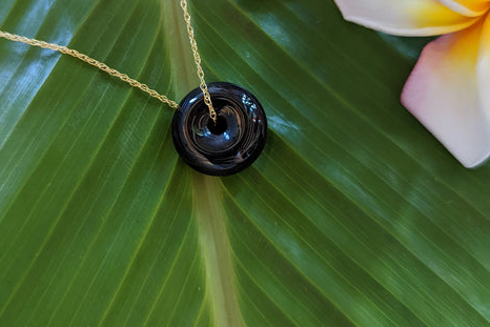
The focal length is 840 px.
How far is the black donut pendant from where the picture was taken? [cm] Roughly is fine. Number only. -> 18
Teleop here, how wide is the black donut pendant so I can set the jaws? [cm] Roughly is fine. Number only. -> 2
